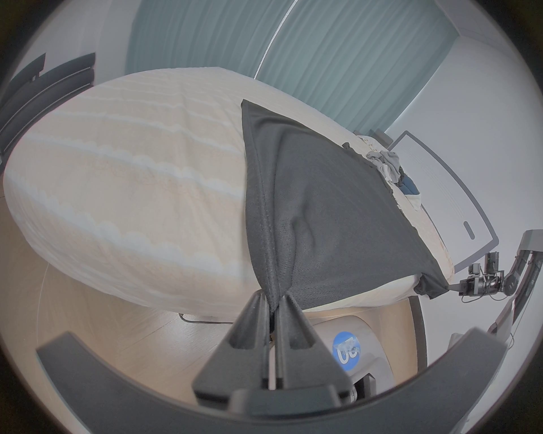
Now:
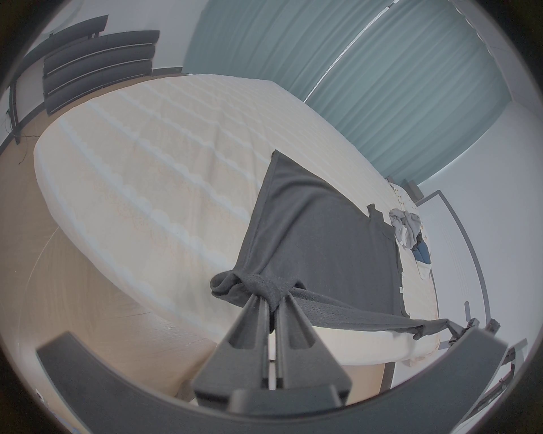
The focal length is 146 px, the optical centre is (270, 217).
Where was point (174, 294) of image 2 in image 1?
[174, 234]
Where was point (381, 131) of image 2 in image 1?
[337, 89]
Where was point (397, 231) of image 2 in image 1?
[379, 168]
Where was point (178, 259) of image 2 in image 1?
[172, 193]
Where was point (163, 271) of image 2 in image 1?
[155, 209]
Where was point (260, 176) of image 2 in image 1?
[237, 123]
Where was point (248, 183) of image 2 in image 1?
[227, 128]
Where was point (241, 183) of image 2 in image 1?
[220, 129]
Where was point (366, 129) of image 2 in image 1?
[321, 91]
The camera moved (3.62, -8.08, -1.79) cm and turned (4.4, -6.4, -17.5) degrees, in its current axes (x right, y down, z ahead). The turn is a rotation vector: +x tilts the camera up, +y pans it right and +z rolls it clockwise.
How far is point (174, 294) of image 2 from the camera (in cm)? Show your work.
In image 1: (174, 234)
Lens distortion: too large to triangulate
Depth by eye ≈ 12.5 cm
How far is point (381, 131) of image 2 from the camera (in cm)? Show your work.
In image 1: (337, 89)
Lens distortion: too large to triangulate
Depth by eye ≈ 117.6 cm
